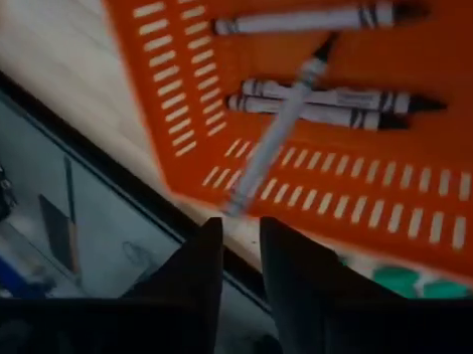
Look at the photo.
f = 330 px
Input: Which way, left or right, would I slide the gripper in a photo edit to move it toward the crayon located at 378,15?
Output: right
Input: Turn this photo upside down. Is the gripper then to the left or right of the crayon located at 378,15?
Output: right
